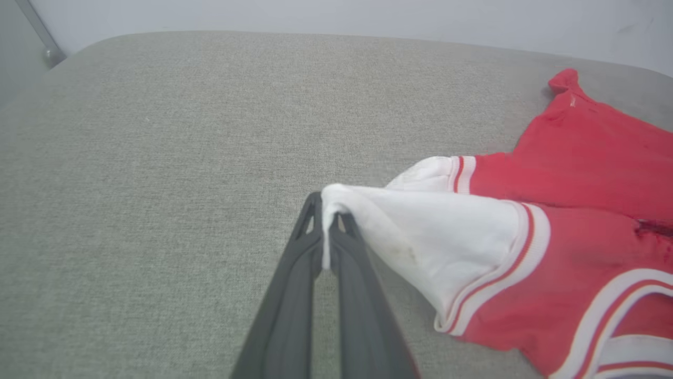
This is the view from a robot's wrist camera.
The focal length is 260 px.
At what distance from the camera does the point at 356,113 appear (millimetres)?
Somewhere near 245 millimetres.
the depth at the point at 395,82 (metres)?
About 0.29 metres from the camera.
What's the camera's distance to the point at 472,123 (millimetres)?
Approximately 247 millimetres.
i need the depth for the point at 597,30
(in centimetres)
About 60 centimetres from the camera.
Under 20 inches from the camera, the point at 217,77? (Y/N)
Y
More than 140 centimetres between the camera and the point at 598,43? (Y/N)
N
